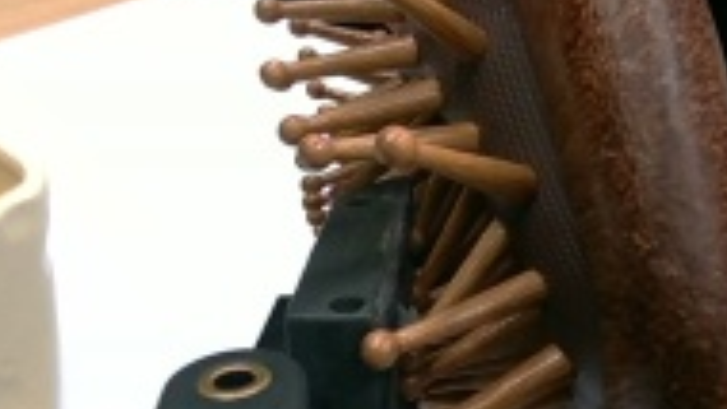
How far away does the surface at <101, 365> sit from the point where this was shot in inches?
13.2 inches
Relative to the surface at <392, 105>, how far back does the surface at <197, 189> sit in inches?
13.3 inches
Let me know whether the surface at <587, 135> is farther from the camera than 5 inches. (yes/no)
No
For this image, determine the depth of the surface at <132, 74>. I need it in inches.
20.7 inches
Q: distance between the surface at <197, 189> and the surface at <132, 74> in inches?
4.7 inches
